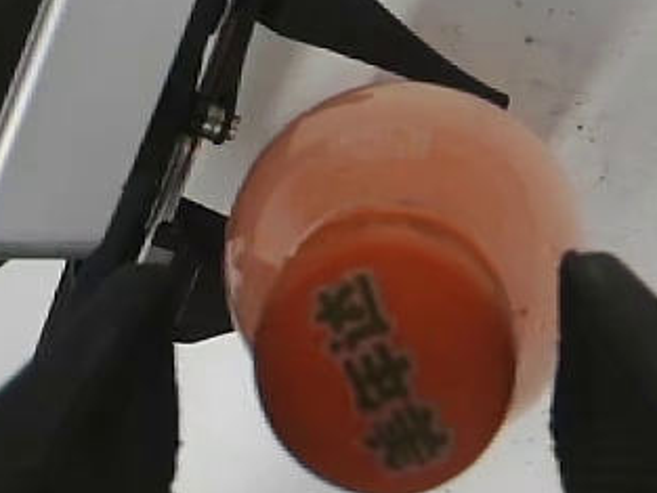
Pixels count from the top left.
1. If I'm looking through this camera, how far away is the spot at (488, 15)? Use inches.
It's roughly 13.4in from the lens.
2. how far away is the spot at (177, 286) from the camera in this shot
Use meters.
Estimated at 0.259m.
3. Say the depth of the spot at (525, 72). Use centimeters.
I'd say 34.2cm.
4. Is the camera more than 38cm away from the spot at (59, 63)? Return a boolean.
false
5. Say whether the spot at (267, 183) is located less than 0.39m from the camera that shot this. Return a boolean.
true
